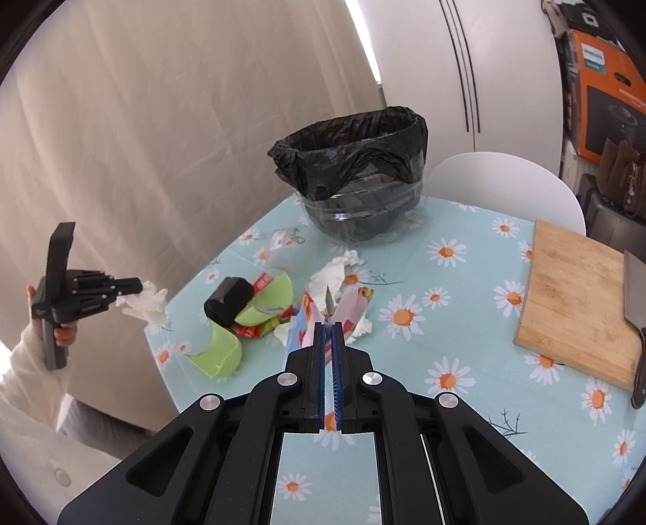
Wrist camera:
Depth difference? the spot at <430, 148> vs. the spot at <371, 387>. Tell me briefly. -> Looks like 114.5 centimeters.
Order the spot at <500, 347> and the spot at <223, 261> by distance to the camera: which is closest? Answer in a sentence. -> Pretty sure it's the spot at <500, 347>.
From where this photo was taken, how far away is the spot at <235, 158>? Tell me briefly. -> Approximately 71.6 centimeters.
